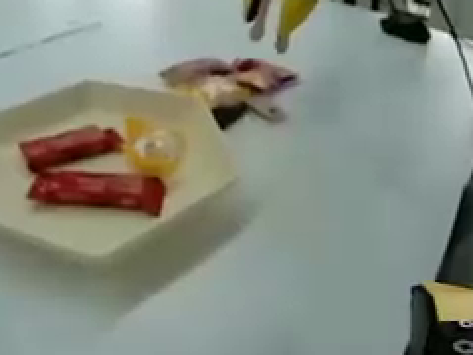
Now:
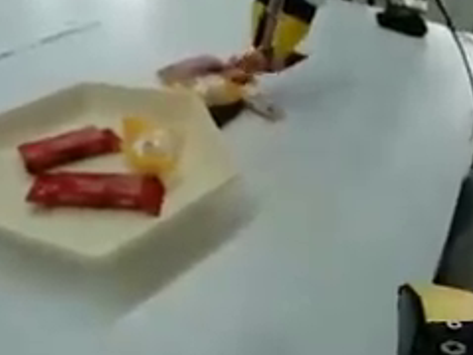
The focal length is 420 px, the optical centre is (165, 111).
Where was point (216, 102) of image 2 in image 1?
[219, 104]
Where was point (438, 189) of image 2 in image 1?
[439, 196]
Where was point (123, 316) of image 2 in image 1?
[122, 317]
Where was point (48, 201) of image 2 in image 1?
[48, 199]
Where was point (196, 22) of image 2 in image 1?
[200, 24]
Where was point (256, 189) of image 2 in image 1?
[257, 192]
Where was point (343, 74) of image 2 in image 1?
[346, 79]
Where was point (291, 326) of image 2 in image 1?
[291, 330]
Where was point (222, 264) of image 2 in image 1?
[223, 267]
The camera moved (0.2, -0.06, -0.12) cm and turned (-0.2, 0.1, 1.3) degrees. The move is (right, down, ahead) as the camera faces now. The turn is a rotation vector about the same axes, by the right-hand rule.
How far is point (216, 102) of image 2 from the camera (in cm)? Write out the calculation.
Same point in image 1: (219, 104)
Lens distortion: small
Corrected for the turn = (219, 104) rotated by (0.2, -0.1, -1.3) degrees = (218, 101)
Parallax in x = 218 - 216 = 2 px, too small to triangulate
Depth by eye ≈ 40.9 cm
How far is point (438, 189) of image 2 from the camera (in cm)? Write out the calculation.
Same point in image 1: (439, 196)
Lens distortion: too large to triangulate
Depth by eye ≈ 28.9 cm
